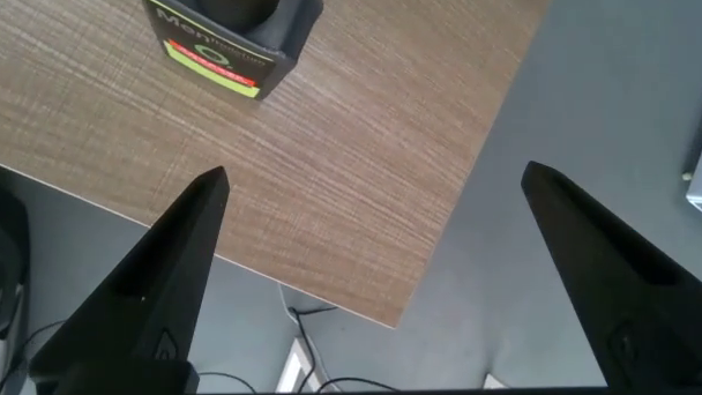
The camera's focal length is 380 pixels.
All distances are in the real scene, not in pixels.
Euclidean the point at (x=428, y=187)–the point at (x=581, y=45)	131.6 cm
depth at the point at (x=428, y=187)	30.0 cm
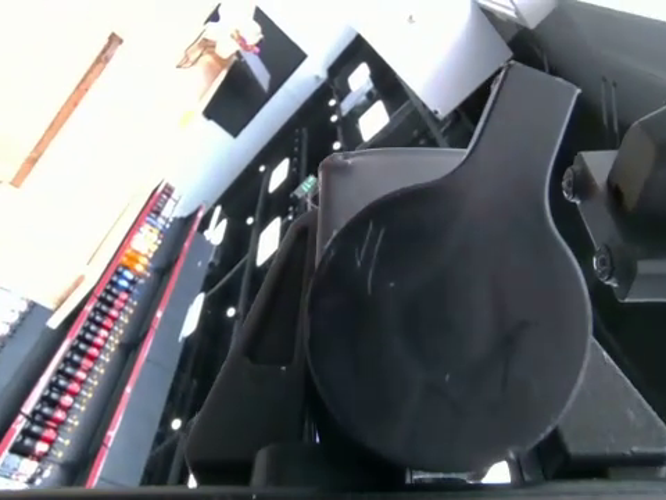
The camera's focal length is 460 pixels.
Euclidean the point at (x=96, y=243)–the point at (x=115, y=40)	38.4 cm
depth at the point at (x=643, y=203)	21.6 cm
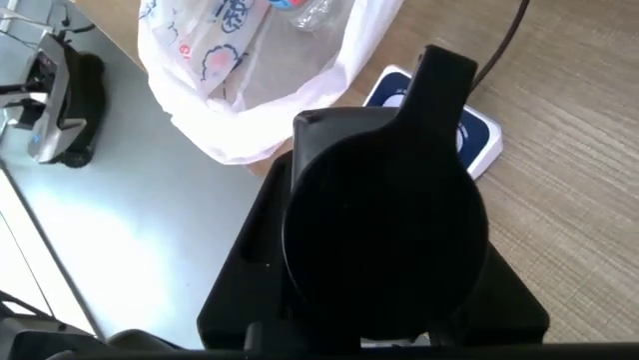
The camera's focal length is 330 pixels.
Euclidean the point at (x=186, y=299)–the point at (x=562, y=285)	155.0 cm
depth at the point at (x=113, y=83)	177.7 cm
